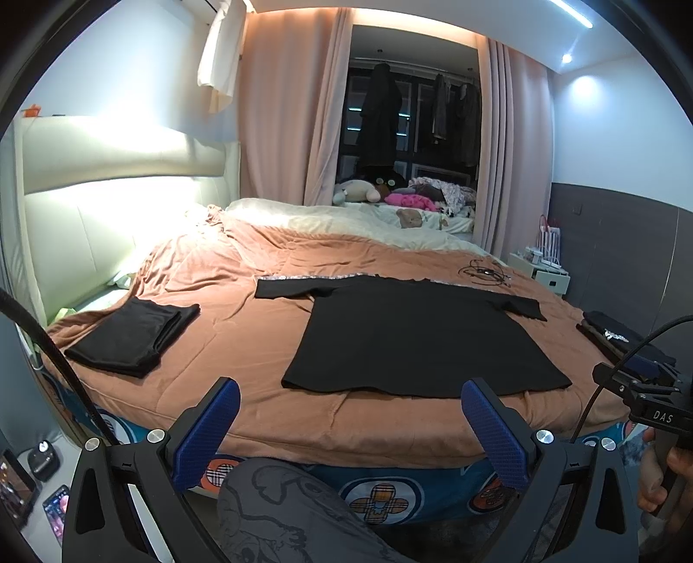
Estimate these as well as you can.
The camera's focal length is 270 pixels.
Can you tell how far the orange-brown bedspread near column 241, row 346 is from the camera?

48.1cm

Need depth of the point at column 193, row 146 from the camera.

108.6cm

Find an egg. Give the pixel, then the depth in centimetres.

No egg in view, so I can't say.

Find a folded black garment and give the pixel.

column 130, row 335

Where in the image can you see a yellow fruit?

I don't see the yellow fruit anywhere in the frame.

